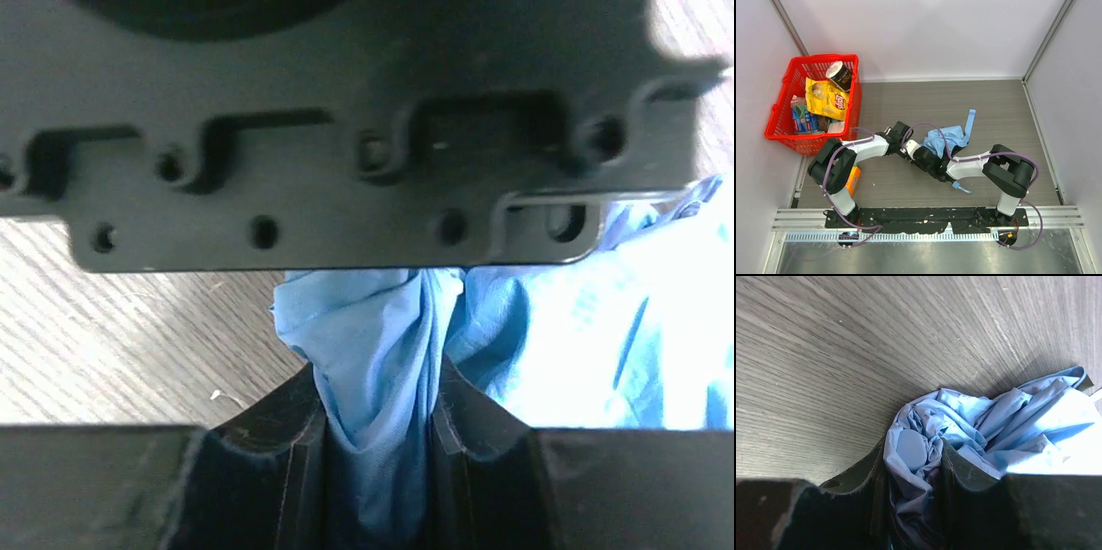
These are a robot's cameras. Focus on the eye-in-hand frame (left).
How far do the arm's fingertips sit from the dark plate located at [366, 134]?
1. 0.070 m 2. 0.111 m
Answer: 2. 0.111 m
